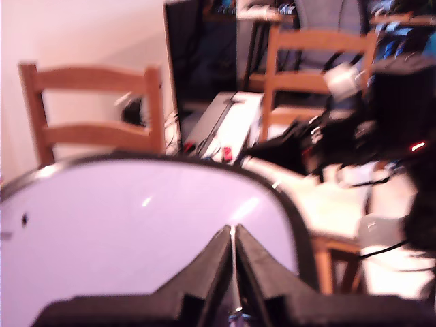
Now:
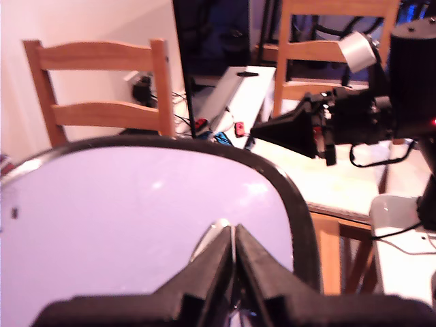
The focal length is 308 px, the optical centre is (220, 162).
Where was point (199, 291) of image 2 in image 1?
on the gripper
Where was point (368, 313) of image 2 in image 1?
on the gripper
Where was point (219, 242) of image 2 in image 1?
on the gripper
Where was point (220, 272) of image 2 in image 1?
on the gripper
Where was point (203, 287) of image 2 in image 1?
on the gripper
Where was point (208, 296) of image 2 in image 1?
on the gripper
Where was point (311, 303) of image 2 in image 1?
on the gripper
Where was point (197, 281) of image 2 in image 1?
on the gripper
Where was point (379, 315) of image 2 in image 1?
on the gripper
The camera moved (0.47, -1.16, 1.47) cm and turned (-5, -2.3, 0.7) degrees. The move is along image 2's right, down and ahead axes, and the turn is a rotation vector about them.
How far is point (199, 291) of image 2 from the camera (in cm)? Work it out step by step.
In image 1: it moves with the camera, so can't triangulate
Estimated depth: about 8.0 cm
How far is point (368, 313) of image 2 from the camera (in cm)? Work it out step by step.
In image 1: it moves with the camera, so can't triangulate
Estimated depth: about 5.2 cm
